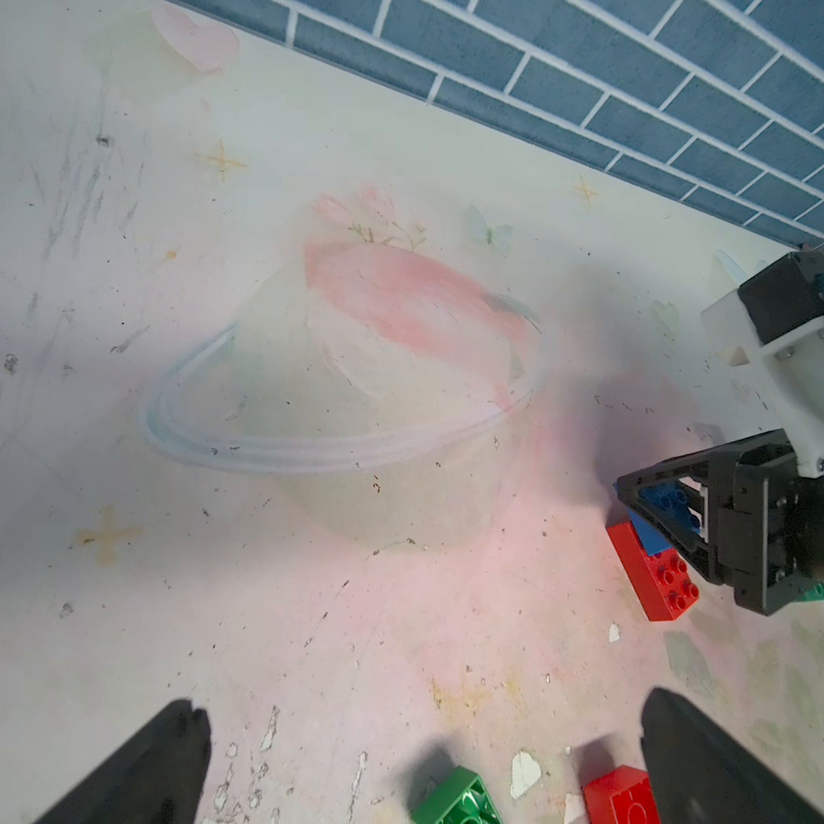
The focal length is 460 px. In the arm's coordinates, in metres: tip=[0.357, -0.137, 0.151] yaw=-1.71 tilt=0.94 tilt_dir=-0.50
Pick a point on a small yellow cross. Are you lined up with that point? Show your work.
Small yellow cross: at (88, 536)
Going straight down, the gripper lands at: (293, 673)
Gap right in the picture ≈ -0.090 m
Gap up in the picture ≈ 0.051 m
Picture right, in the arm's axes = (cos(yaw), sin(yaw)) = (cos(-1.71), sin(-1.71)) = (-0.139, -0.990)
Picture up, in the arm's axes = (-sin(yaw), cos(yaw)) = (0.990, -0.139)
Move = gap right * picture right + gap up * picture up = -0.090 * (-0.139, -0.990) + 0.051 * (0.990, -0.139) = (0.063, 0.082) m
Target = tip + move = (0.357, -0.137) + (0.063, 0.082) = (0.420, -0.055) m
Length of the move = sqrt(0.063^2 + 0.082^2) = 0.103 m
Lined up (within 0.02 m)? 0.103 >= 0.02, so no
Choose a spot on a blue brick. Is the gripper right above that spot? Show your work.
Blue brick: at (336, 47)
Going straight down, the gripper lands at: (293, 673)
Gap right in the picture ≈ -0.010 m (as if seen from straight overhead; perspective puts the point's pixel right of the landing spot)
Gap up in the picture ≈ 0.418 m
Picture right, in the arm's axes = (cos(yaw), sin(yaw)) = (cos(-1.71), sin(-1.71)) = (-0.139, -0.990)
Picture up, in the arm's axes = (-sin(yaw), cos(yaw)) = (0.990, -0.139)
Move = gap right * picture right + gap up * picture up = -0.010 * (-0.139, -0.990) + 0.418 * (0.990, -0.139) = (0.415, -0.048) m
Target = tip + move = (0.357, -0.137) + (0.415, -0.048) = (0.772, -0.185) m
Length of the move = sqrt(0.415^2 + (-0.048)^2) = 0.418 m
Lined up (within 0.02 m)? 0.418 >= 0.02, so no
